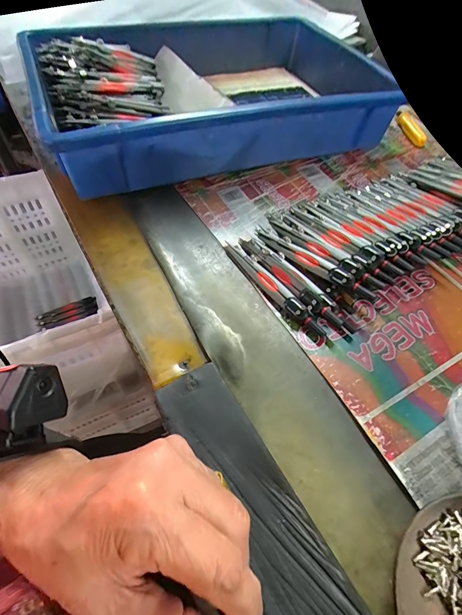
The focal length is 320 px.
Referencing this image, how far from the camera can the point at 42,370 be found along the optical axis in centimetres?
16.3

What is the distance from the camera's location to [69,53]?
1.228ft

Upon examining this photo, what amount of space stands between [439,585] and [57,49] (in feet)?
1.815

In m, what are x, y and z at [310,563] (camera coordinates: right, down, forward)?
(0.044, 0.141, 0.177)

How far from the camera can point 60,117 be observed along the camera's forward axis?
1.189 ft

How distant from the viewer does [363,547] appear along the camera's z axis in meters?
0.192

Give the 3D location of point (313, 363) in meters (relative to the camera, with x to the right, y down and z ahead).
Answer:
(0.066, 0.045, 0.257)

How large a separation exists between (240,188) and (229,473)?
29.6cm

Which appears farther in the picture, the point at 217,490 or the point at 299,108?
the point at 299,108

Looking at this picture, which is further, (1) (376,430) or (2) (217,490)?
(1) (376,430)

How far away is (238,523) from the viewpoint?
0.143 meters

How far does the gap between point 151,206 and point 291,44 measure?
0.433 meters

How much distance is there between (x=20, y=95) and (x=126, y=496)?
1.716ft

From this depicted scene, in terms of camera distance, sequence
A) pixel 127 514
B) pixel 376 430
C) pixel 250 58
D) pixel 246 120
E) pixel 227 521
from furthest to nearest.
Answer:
pixel 250 58
pixel 246 120
pixel 376 430
pixel 227 521
pixel 127 514

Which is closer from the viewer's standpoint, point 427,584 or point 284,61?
point 427,584

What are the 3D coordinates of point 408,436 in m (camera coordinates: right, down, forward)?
(0.124, 0.090, 0.226)

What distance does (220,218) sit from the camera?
1.128 ft

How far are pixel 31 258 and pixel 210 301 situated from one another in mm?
544

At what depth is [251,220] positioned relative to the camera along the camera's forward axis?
345 mm

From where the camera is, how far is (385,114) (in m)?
0.401

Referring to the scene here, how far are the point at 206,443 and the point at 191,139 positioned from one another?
0.940 ft

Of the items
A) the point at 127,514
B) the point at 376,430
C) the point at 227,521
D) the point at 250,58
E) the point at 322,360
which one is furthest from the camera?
the point at 250,58

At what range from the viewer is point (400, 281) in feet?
1.014
